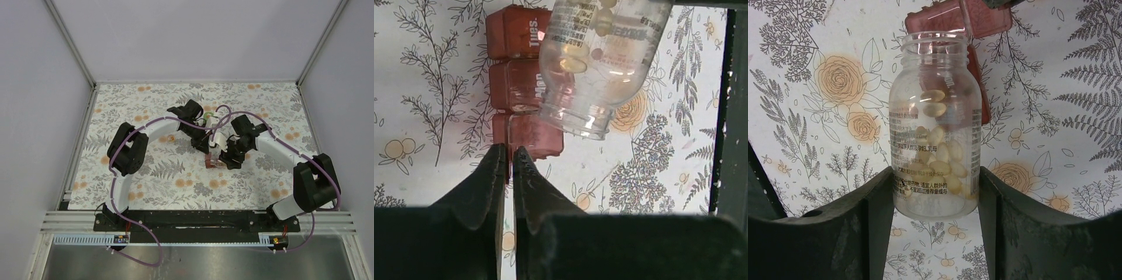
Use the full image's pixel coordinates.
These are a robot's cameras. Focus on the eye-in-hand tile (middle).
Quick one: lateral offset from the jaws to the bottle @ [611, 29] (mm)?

Right 41 mm

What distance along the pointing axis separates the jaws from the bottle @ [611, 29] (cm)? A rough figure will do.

3 cm

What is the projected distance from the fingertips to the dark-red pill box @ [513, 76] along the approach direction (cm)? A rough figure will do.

5 cm

